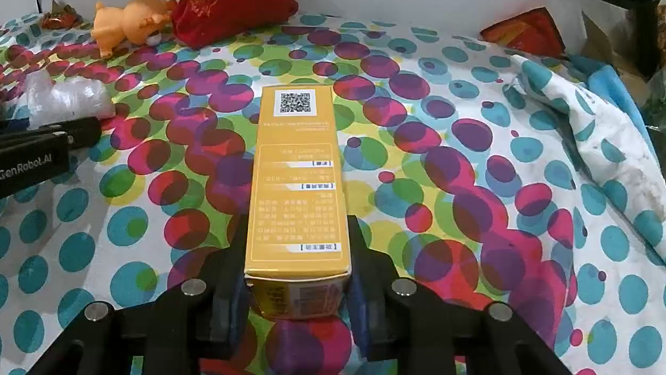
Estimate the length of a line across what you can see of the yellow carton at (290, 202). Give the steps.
Real span ≈ 2.7 cm
Edge pixels: (250, 202), (346, 202)
Apparent span = 346 − 250 = 96 px
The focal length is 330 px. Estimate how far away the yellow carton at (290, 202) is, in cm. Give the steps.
Depth = focal length × real span ÷ apparent span = 330 × 2.7 ÷ 96 = 9.3 cm
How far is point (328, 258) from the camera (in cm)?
7.7
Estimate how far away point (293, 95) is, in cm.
11.9
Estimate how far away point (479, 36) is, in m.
0.265
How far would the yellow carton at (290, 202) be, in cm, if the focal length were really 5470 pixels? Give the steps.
Depth = focal length × real span ÷ apparent span = 5470 × 2.7 ÷ 96 = 153.8 cm
